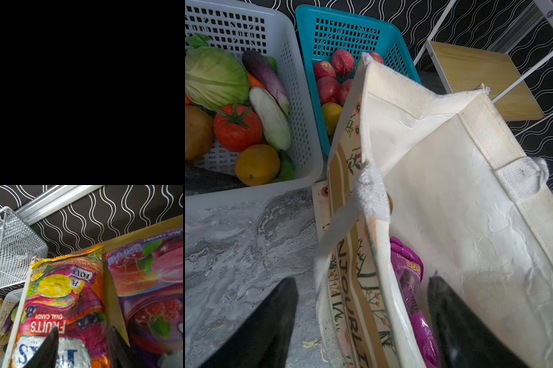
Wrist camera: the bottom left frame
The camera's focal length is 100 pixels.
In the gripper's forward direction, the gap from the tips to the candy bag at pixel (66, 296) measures 0.04 m.
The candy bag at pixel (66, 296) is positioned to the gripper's left.
